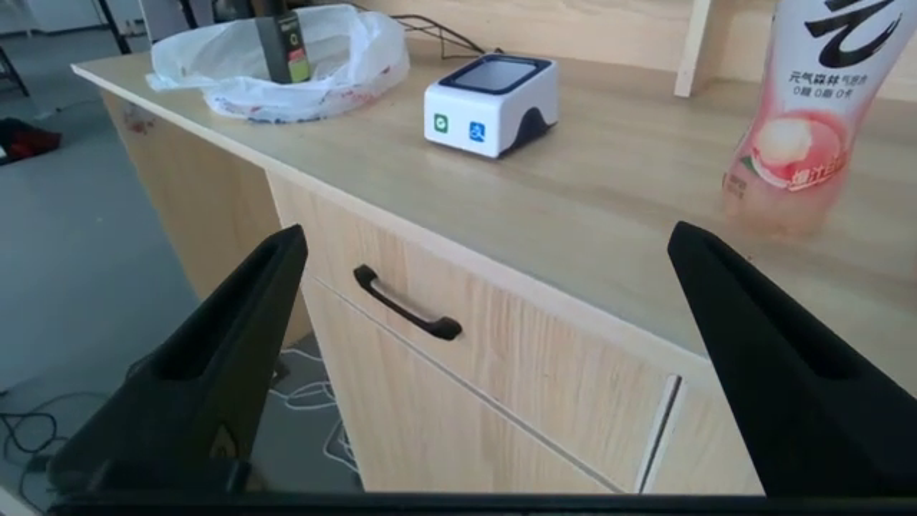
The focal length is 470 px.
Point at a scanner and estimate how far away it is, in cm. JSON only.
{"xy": [487, 105], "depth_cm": 41.8}
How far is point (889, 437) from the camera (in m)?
0.06
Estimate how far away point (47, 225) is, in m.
2.39
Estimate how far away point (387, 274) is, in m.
0.41
